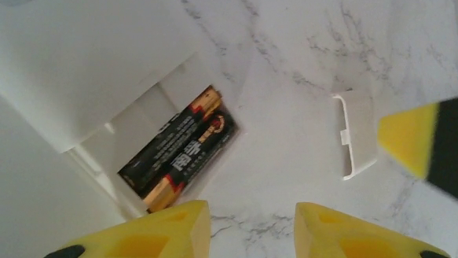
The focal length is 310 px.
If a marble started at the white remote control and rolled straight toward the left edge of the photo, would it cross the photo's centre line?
No.

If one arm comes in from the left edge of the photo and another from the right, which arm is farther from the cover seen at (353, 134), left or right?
Left.

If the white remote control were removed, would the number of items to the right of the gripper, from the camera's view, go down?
No.

